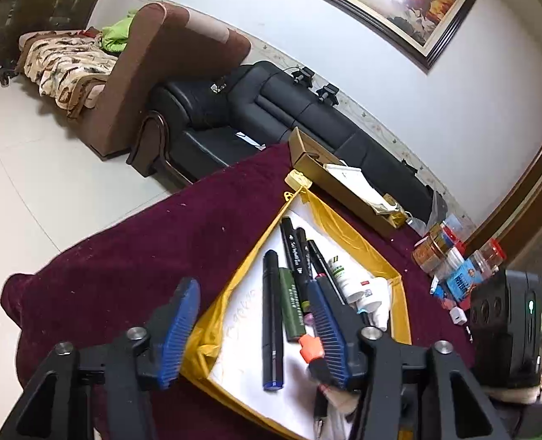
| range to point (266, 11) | 145.4 centimeters |
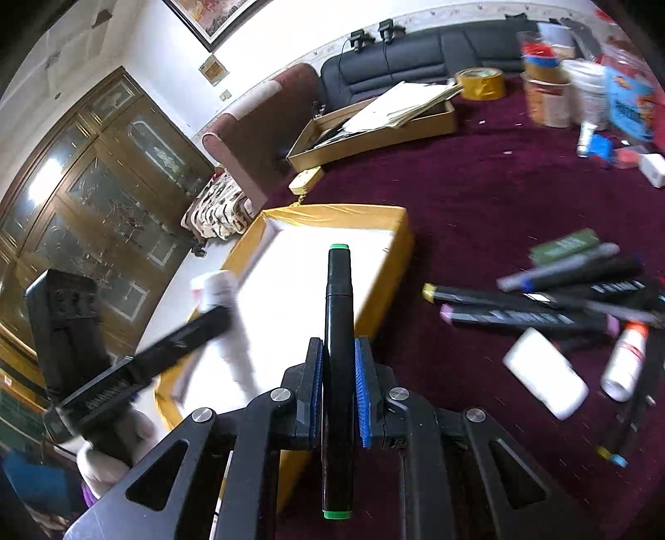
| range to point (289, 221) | 34.1 centimeters |
